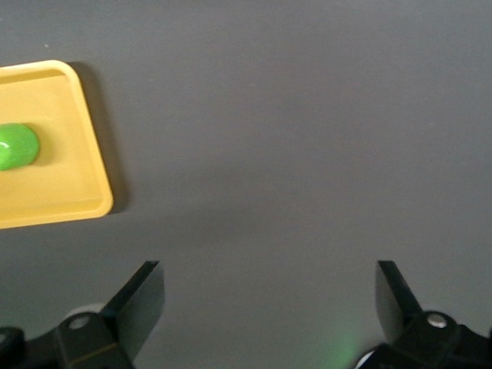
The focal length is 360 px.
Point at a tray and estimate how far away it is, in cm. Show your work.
Location: (64, 186)
Opposite edges: (31, 63), (50, 222)
Size in the image = sqrt((50 - 31)^2 + (222 - 63)^2) = 160 px
Real size ≈ 26.5 cm
Distance from the camera = focal length * real size / size in the image = 360 * 26.5 / 160 = 59.6 cm
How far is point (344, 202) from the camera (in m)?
0.62
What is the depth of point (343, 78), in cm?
56.4
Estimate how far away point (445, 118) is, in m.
0.57
